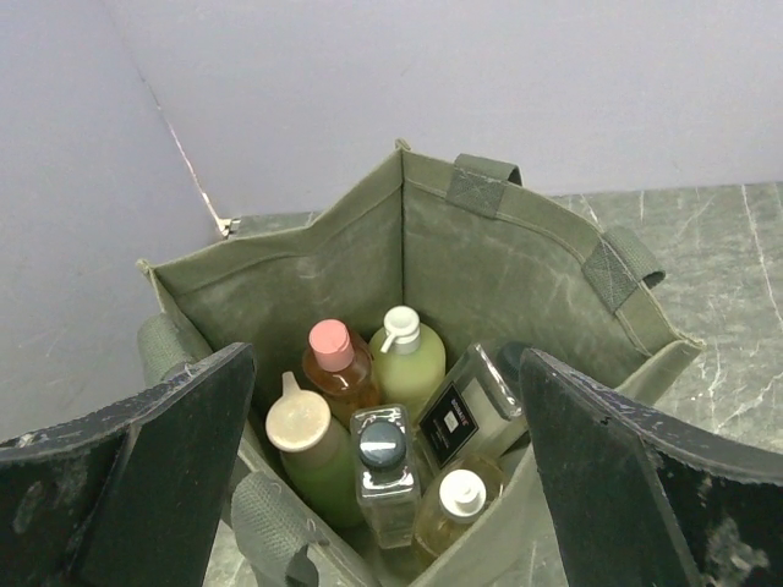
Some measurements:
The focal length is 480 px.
grip width for the yellow-green bottle at 409,354 (millimeters): 75
measured distance the yellow-green bottle at 409,354 to the orange bottle at 338,360 (millimeters): 85
distant one of the yellow-green bottle at 409,354, the orange bottle at 338,360: yellow-green bottle
